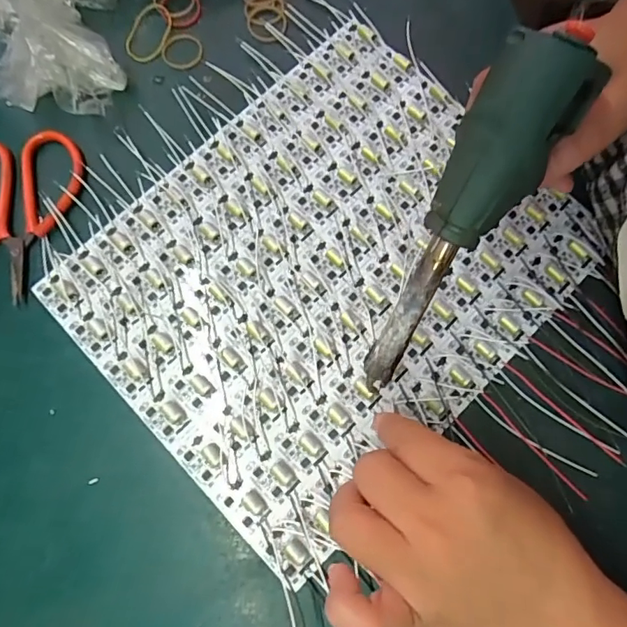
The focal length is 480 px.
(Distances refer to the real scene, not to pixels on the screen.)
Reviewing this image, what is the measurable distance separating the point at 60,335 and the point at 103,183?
102mm

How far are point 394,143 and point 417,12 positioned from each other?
107 millimetres

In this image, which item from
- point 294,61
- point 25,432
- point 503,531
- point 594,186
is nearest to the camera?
point 503,531

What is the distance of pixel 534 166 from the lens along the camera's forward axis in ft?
0.625

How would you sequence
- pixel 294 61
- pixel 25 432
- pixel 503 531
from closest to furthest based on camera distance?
pixel 503 531, pixel 25 432, pixel 294 61

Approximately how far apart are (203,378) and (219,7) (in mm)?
271

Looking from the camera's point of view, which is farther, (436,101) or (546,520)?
(436,101)

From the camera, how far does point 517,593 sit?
197 millimetres

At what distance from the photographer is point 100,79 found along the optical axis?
340 mm

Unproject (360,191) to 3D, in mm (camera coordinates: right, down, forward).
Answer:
(32, -81, 317)

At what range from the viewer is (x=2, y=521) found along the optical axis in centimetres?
29.4

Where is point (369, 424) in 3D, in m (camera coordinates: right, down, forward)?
(0.033, 0.064, 0.285)

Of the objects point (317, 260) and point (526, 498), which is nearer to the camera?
point (526, 498)

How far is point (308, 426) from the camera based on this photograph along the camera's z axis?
0.289 meters

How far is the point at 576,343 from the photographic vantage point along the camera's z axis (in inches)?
11.25

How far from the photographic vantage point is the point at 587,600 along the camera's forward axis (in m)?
0.199

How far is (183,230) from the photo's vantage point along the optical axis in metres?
0.321

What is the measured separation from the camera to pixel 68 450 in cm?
29.8

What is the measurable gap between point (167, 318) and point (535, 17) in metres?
0.996

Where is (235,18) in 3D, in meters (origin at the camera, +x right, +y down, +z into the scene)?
(-0.056, -0.215, 0.348)

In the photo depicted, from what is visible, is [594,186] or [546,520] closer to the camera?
[546,520]

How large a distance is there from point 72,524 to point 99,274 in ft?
0.478

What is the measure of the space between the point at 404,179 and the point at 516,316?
115 millimetres
